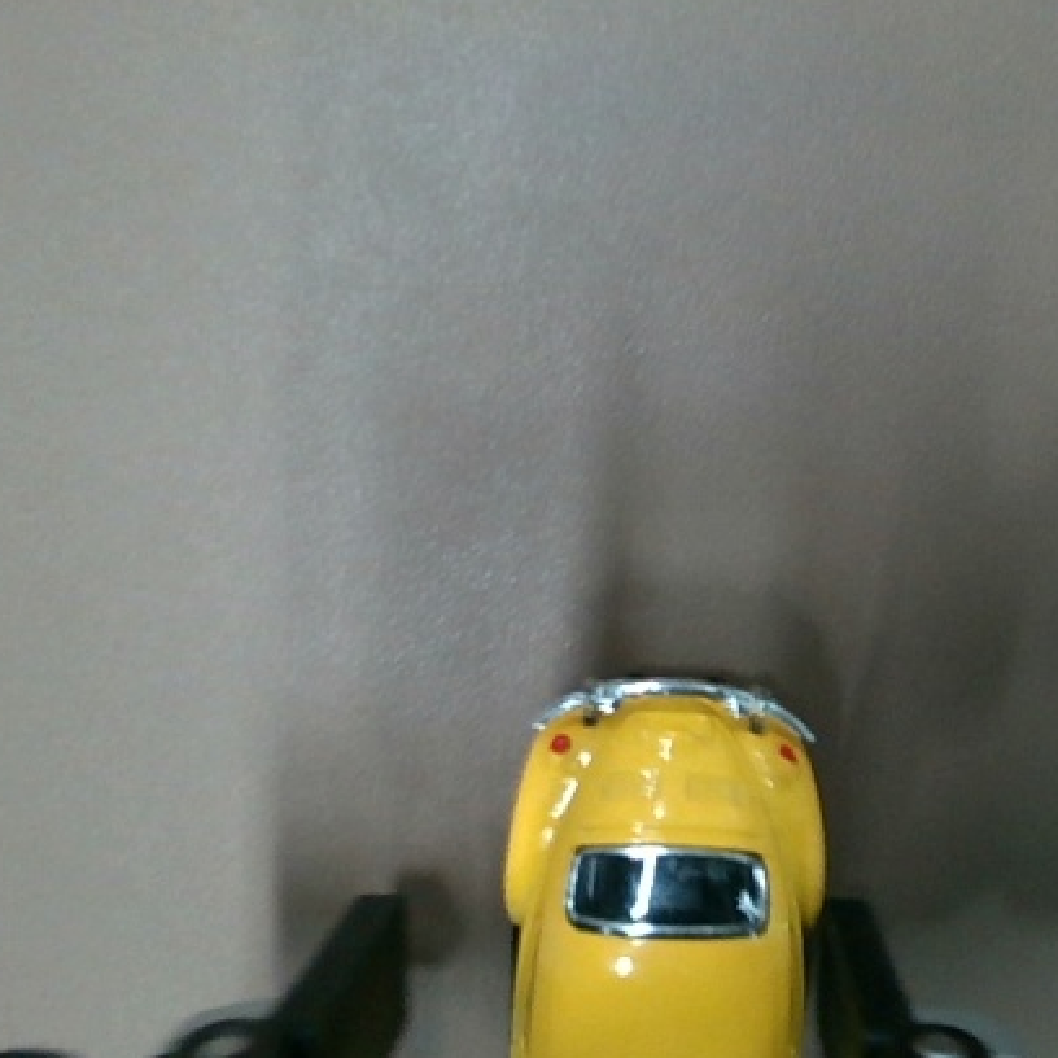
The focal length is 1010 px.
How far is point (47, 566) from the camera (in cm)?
14.6
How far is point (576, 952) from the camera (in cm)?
11.9
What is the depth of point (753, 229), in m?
0.143
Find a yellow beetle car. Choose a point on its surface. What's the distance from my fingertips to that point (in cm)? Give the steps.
Where the fingertips would meet: at (611, 943), depth ≈ 16.4 cm
Yellow beetle car: at (662, 851), depth ≈ 12.1 cm
Forward = object depth − fingertip depth = 12.1 − 16.4 = -4.3 cm
Right of the fingertips ≈ 0.9 cm
Down from the fingertips ≈ -2.8 cm
Straight-line distance = √(forward² + right² + down²) = √((-4.3)² + 0.9² + (-2.8)²) = 5.2 cm
